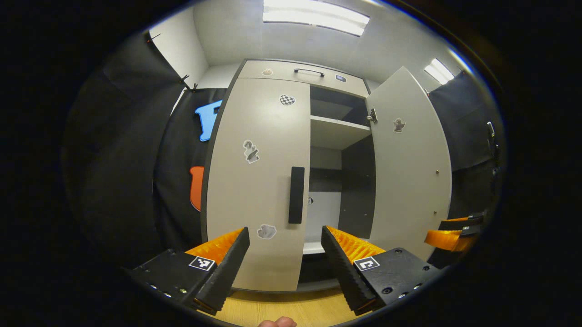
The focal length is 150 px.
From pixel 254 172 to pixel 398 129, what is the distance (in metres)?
0.411

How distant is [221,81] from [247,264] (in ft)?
5.985

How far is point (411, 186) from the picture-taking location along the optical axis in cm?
26.7

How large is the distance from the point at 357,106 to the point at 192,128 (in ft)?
3.101

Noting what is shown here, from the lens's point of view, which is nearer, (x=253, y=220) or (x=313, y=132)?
(x=253, y=220)

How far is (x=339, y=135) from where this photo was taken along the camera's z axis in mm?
527

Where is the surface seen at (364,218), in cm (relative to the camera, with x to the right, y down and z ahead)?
(27.6, 22.5, 45.7)

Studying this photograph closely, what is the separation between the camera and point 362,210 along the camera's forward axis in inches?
19.05

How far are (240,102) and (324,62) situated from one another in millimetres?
1731

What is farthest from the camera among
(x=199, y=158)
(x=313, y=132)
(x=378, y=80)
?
(x=378, y=80)

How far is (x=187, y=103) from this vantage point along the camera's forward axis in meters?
0.766

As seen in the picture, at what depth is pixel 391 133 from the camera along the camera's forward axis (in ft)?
1.144

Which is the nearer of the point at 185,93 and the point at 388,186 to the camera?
the point at 388,186

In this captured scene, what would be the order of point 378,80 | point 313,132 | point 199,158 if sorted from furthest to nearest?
point 378,80 → point 199,158 → point 313,132

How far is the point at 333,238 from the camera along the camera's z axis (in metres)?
0.117

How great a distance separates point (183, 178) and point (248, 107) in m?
0.654

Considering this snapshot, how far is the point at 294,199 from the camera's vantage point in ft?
1.008

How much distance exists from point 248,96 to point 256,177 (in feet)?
0.883

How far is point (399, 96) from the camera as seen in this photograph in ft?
0.930

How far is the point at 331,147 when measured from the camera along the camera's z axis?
2.261 ft

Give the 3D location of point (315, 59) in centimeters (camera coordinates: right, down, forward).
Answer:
(31.5, -150.8, 133.2)

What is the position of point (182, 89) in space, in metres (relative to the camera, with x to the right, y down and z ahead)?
(-0.780, -0.629, 0.692)

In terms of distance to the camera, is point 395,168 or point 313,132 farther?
point 313,132
